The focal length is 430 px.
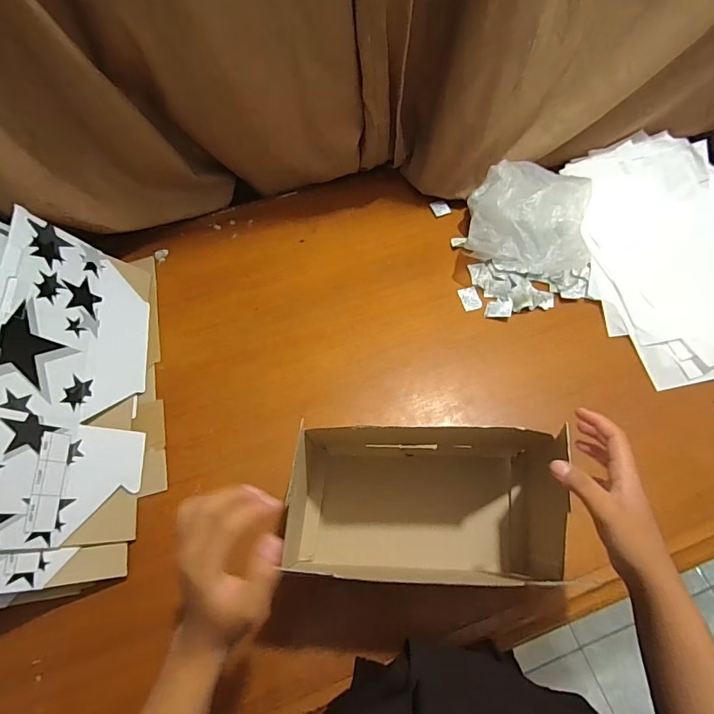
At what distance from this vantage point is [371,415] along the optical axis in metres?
0.616

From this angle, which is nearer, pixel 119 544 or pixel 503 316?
pixel 119 544

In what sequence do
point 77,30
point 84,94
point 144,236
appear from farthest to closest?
point 144,236
point 84,94
point 77,30

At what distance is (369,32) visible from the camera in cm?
55.4

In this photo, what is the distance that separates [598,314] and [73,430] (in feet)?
2.481

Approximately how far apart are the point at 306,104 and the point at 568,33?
369 millimetres

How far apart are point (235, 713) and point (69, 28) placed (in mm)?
790

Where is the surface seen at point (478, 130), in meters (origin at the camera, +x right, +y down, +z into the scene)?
(0.184, -0.342, 0.652)

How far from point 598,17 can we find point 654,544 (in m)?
0.665

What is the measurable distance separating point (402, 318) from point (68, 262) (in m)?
0.486

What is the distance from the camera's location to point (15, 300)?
51.9 centimetres

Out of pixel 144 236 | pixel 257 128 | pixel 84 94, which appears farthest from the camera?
pixel 144 236

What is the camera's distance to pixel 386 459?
0.576 meters

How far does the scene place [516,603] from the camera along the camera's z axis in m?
0.504

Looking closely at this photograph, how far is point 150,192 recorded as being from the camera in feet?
2.308

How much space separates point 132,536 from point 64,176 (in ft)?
1.631

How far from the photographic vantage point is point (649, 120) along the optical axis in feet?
2.573

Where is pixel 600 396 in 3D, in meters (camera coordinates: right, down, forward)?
(0.350, 0.057, 0.620)

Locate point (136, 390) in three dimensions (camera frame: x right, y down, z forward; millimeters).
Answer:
(-319, 48, 626)

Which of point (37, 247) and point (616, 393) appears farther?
point (616, 393)

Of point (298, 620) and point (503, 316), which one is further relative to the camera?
point (503, 316)

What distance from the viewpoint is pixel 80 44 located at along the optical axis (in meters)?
0.517

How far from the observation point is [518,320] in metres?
0.681
